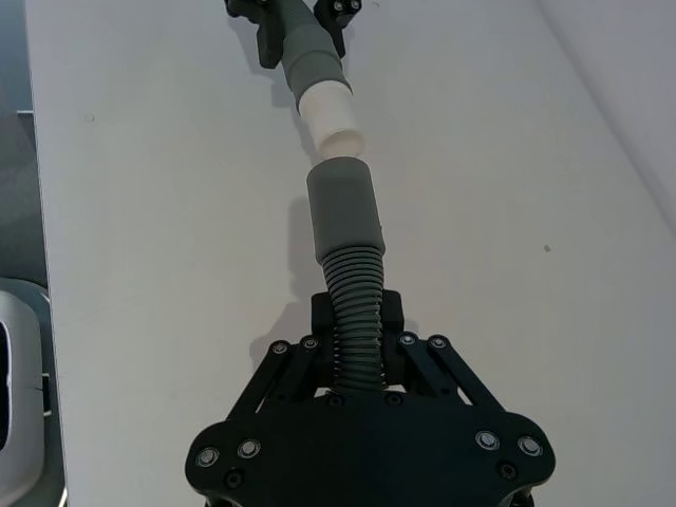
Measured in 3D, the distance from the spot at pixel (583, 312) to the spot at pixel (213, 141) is 284 mm.
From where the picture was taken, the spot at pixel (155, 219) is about 246 mm away.
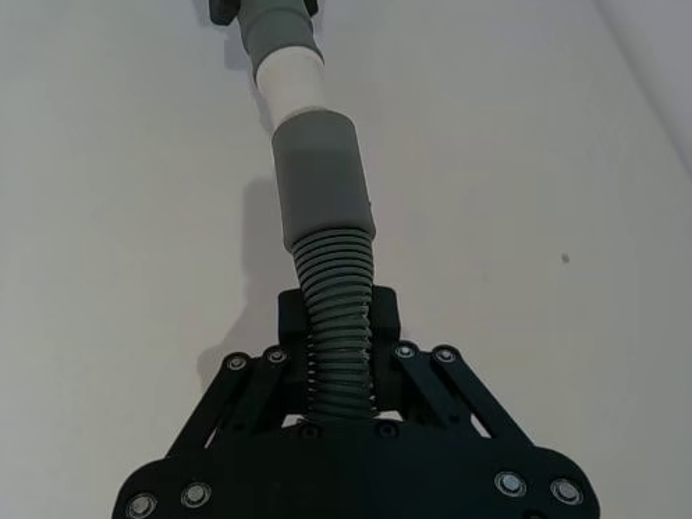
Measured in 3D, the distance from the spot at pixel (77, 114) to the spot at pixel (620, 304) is 320 mm.
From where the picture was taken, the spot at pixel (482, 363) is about 283 mm away.
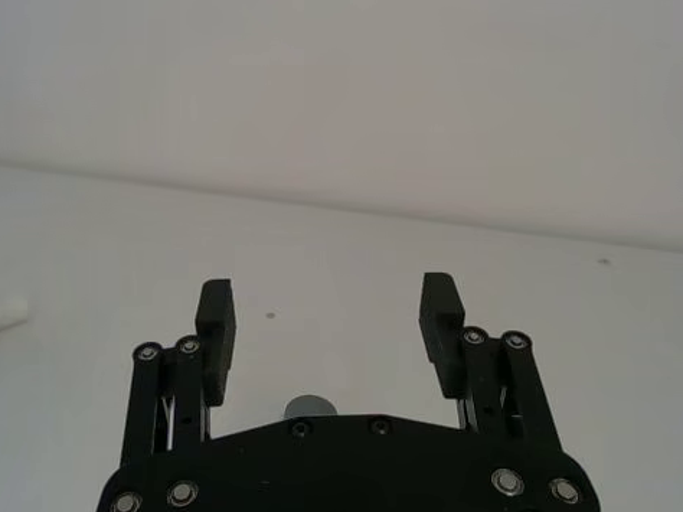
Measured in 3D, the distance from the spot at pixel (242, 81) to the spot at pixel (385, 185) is 148 mm.
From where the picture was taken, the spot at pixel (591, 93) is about 395 mm away.
